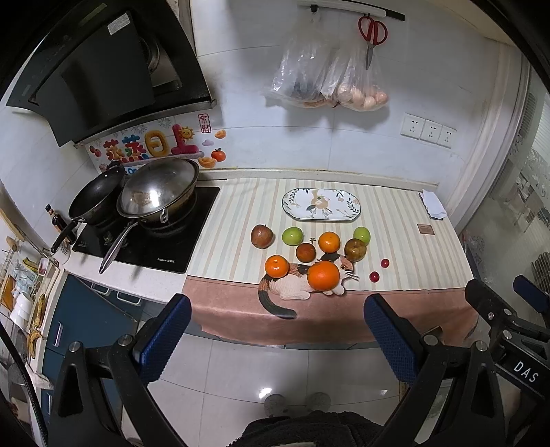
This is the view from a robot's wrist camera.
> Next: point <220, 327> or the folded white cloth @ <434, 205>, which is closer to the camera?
Point <220, 327> is nearer the lens.
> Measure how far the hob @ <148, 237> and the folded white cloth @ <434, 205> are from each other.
That's roughly 1145 mm.
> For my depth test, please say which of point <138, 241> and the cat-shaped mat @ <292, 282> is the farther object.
Point <138, 241> lies farther out.
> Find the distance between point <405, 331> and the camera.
Depth: 73 mm.
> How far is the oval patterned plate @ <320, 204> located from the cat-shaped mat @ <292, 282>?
I get 319 mm.
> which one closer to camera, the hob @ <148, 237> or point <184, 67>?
Point <184, 67>, I think.
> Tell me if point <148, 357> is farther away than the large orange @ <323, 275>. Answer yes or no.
no
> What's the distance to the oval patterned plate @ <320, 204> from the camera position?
I'd say 738 mm.
